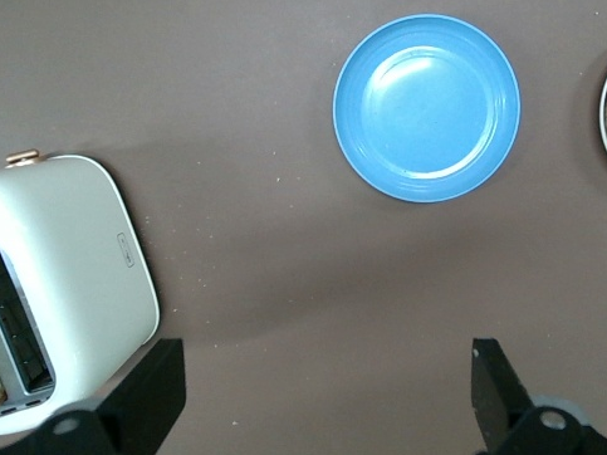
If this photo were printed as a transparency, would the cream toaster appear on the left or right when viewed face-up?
left
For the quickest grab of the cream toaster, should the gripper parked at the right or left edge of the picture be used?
left
